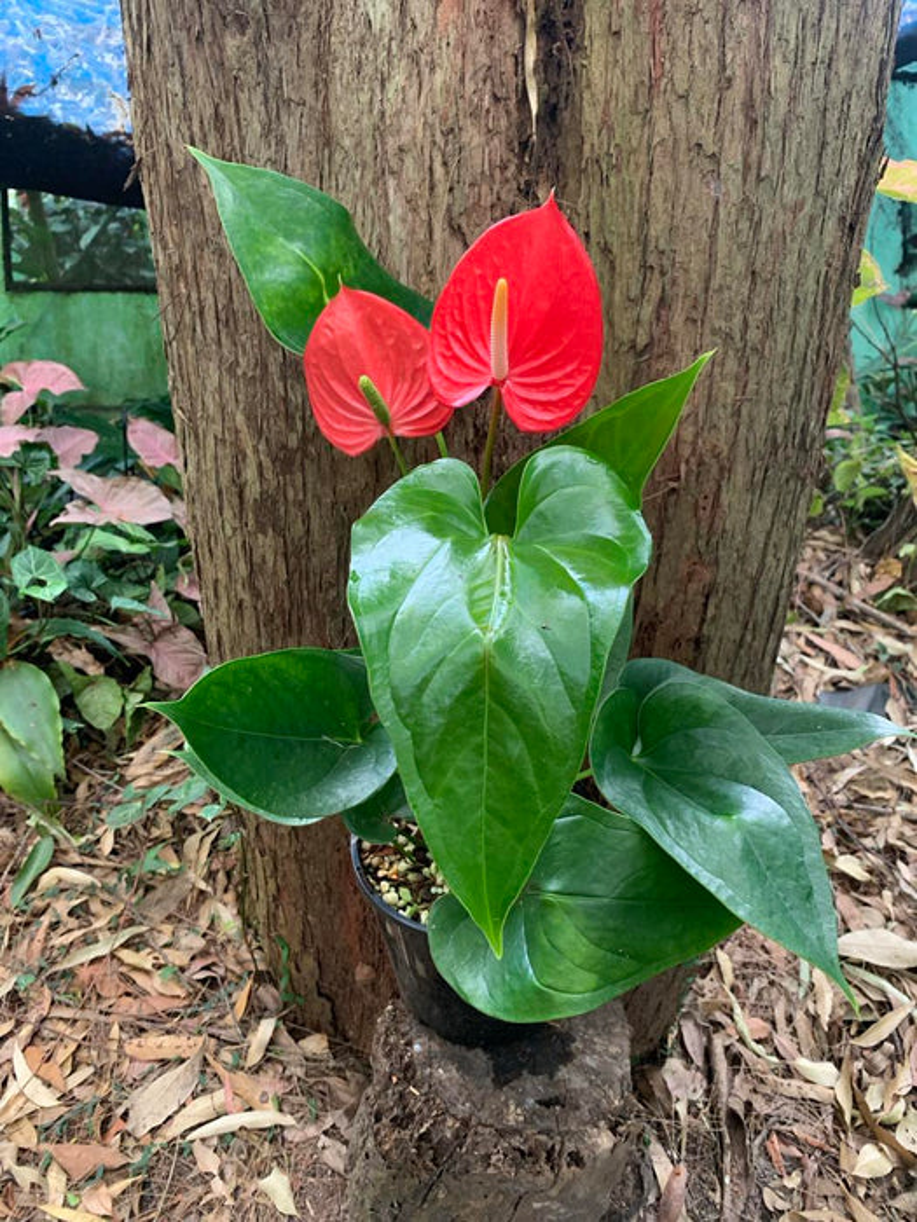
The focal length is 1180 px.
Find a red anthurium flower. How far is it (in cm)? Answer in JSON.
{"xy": [521, 322], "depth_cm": 55.5}
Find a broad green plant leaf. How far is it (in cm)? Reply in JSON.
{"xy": [493, 653], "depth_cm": 47.2}
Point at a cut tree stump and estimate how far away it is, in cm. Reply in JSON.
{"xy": [498, 1128], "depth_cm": 68.5}
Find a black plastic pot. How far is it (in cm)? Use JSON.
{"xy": [430, 980], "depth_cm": 69.1}
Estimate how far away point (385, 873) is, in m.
0.727
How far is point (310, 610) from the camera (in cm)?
78.2
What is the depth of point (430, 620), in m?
0.482
